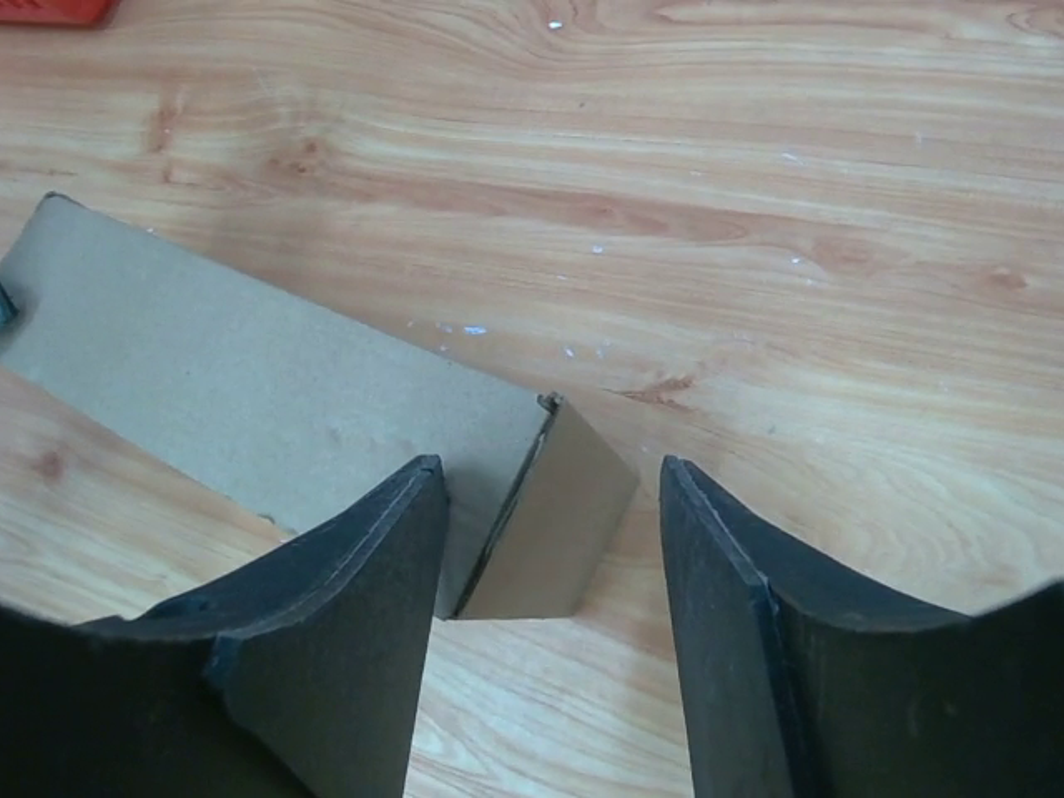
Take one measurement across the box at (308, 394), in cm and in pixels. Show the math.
Actual size ≈ 4.8 cm
Endpoints: (252, 509), (346, 318)
Size in pixels = √((346 - 252)² + (509 - 318)²) = 213 px
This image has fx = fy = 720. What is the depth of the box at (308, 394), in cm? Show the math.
Depth = focal length · actual size / size in pixels = 720 · 4.8 / 213 = 16.2 cm
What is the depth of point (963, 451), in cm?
20.8
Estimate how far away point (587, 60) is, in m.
0.285
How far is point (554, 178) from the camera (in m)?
0.273
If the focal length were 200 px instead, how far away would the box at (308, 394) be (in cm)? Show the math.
Depth = focal length · actual size / size in pixels = 200 · 4.8 / 213 = 4.5 cm
